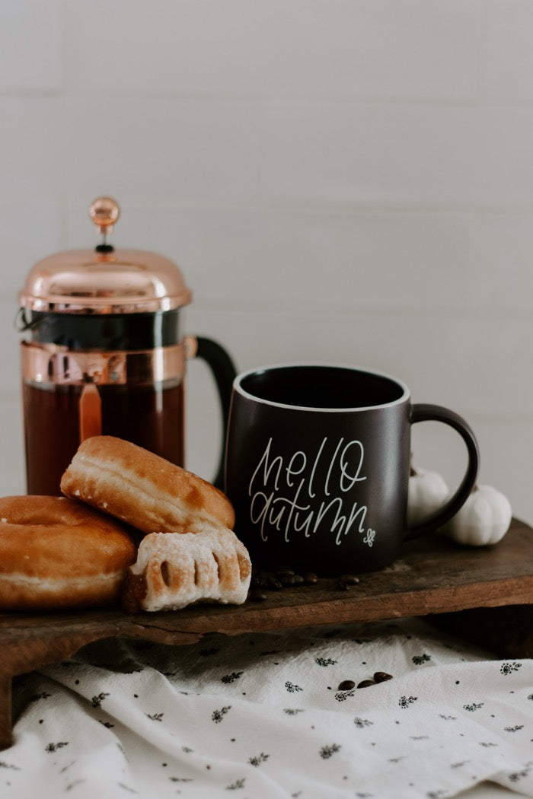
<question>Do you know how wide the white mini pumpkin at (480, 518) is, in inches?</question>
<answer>about 1.5 inches</answer>
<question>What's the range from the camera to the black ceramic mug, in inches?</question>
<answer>about 28.7 inches</answer>
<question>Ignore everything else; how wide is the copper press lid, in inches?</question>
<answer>about 3.5 inches</answer>
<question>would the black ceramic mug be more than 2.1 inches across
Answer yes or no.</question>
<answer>yes</answer>
